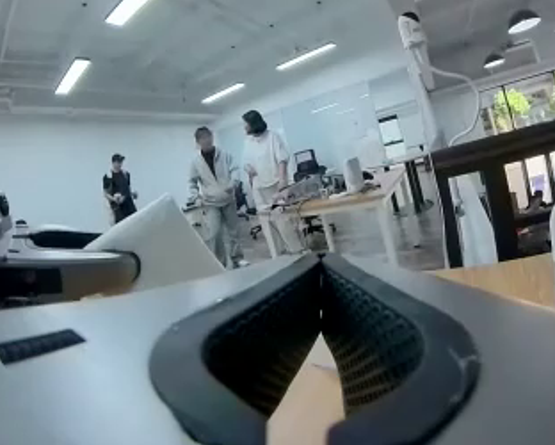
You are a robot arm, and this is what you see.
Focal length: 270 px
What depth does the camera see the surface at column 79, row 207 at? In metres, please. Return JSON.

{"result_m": 4.8}

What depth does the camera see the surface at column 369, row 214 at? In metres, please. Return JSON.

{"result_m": 4.3}

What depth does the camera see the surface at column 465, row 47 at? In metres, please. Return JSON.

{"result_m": 4.3}

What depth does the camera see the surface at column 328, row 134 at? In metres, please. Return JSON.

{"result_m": 5.2}

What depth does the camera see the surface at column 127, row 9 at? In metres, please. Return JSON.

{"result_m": 1.9}

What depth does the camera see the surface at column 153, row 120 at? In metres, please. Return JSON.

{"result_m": 5.6}

